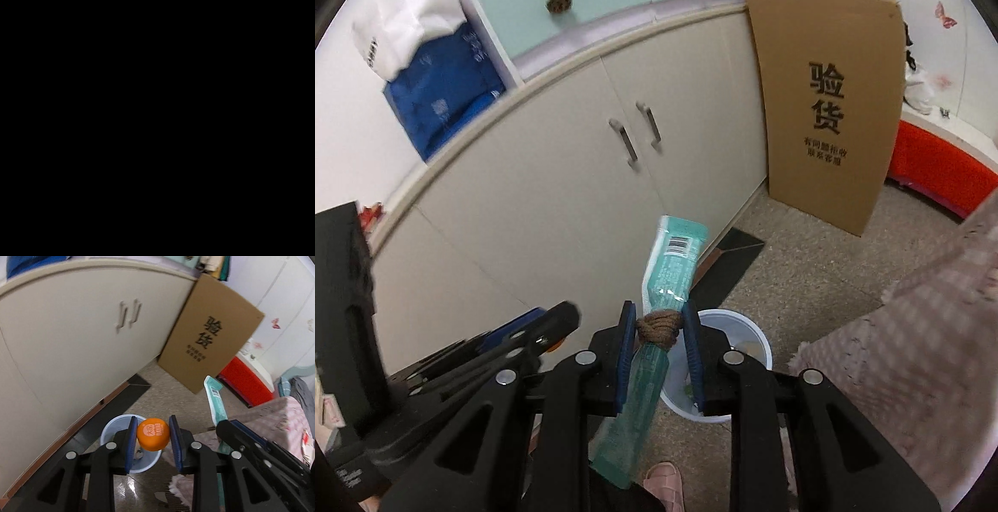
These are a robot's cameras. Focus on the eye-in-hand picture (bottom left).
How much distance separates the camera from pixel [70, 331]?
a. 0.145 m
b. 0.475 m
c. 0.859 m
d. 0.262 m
d
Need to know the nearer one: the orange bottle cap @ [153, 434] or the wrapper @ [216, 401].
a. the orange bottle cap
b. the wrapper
a
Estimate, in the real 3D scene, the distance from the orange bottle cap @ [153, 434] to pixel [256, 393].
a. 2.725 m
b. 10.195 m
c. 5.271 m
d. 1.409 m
d
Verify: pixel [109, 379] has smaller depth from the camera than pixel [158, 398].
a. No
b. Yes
b
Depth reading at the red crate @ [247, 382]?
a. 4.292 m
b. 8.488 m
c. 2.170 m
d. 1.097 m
d
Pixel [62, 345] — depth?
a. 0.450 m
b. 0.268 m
b
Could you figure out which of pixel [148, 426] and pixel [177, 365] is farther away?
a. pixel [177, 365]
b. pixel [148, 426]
a
